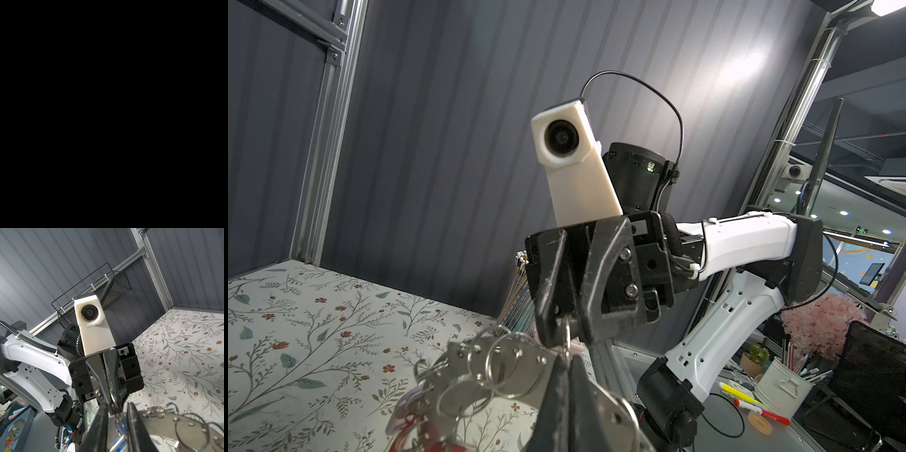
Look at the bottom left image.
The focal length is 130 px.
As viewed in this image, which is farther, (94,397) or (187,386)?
(187,386)

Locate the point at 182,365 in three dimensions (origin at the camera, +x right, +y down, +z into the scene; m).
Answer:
(0.256, 0.086, 0.447)

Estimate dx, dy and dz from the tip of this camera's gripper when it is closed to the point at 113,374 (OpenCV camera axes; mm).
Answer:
(-1, -14, 41)

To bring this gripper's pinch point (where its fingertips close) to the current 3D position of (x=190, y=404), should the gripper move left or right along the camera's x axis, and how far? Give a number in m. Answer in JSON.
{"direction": "right", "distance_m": 0.217}

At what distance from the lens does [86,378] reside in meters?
0.184

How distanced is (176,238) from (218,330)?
1.352 ft

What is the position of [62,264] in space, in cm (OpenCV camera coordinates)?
(-24.6, -35.9, 64.0)

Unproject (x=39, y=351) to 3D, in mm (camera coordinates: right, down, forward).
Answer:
(-176, 25, 318)

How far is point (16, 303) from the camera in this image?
636 millimetres

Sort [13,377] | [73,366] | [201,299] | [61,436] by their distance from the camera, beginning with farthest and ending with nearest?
[201,299] → [61,436] → [13,377] → [73,366]

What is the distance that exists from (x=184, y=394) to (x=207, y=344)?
0.209 metres

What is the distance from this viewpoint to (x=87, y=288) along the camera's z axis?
0.695 m

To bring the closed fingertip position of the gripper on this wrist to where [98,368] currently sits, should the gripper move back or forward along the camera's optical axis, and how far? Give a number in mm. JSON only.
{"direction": "forward", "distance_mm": 55}

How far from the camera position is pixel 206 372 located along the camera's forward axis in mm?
379

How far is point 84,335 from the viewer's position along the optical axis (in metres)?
0.179

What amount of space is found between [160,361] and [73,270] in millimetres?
602

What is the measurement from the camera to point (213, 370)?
0.370m

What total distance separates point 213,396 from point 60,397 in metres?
0.477

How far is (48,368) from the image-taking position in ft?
1.047

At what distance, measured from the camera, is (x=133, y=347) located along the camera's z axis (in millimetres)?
196

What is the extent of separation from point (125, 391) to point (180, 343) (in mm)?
463

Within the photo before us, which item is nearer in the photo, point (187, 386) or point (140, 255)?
point (187, 386)

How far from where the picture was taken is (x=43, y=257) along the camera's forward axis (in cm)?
61.3

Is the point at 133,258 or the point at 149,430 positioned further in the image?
the point at 133,258

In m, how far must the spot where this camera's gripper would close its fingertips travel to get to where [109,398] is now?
0.018

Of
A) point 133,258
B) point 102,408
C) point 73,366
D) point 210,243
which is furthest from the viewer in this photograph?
point 133,258

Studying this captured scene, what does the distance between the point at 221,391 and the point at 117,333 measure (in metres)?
0.582
